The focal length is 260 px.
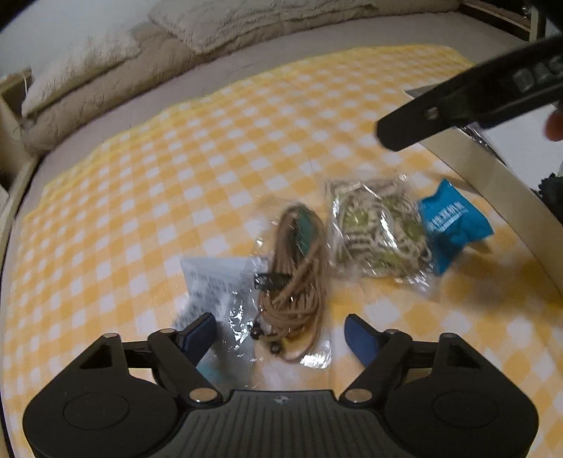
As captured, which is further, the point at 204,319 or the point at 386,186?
the point at 386,186

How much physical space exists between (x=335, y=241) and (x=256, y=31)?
0.711 meters

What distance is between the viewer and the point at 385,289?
171mm

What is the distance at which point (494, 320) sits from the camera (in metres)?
0.138

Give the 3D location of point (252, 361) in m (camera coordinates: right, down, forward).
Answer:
(-0.017, 0.065, 0.153)

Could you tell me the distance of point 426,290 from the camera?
0.163 meters

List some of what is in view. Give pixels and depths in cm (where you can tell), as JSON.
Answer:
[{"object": "blue packet", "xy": [454, 225], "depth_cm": 16.3}, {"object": "white label", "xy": [214, 282], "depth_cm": 16.7}, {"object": "white box", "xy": [510, 160]}, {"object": "yellow checked cloth", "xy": [175, 169], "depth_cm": 28.2}]

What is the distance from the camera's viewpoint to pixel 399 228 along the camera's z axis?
165mm

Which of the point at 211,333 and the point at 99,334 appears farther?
the point at 99,334

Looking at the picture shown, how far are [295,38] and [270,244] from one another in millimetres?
640

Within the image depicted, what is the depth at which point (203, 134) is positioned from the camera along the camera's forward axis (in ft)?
1.033

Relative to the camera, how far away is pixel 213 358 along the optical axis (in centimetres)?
15.2

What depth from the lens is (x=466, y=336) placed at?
0.140 m

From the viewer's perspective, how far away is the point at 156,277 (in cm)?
20.2

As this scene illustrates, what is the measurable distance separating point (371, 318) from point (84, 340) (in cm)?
23.3

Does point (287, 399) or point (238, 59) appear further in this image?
point (238, 59)

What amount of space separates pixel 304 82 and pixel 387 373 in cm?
41.5

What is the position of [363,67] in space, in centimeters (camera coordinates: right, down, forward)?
(14.5, -33.2, 35.4)
